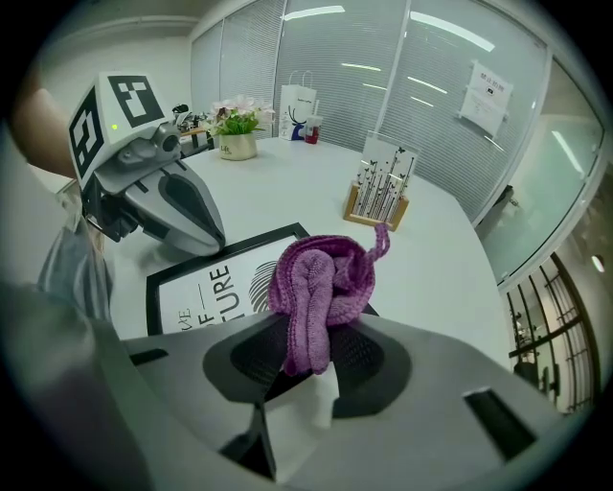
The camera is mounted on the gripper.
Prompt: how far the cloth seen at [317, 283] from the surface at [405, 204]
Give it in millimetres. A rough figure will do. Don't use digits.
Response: Two hundred fourteen millimetres

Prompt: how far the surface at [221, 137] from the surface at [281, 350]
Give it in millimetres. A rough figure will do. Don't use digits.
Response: Five hundred twenty-four millimetres

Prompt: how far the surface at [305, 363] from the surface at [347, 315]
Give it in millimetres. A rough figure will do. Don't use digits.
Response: Fifty-two millimetres

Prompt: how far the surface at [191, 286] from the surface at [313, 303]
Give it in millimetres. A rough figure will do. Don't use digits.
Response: One hundred twenty-nine millimetres

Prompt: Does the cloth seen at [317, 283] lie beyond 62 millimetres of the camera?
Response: Yes

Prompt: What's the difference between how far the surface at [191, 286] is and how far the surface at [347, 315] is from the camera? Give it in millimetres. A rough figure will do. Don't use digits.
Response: Forty-two millimetres

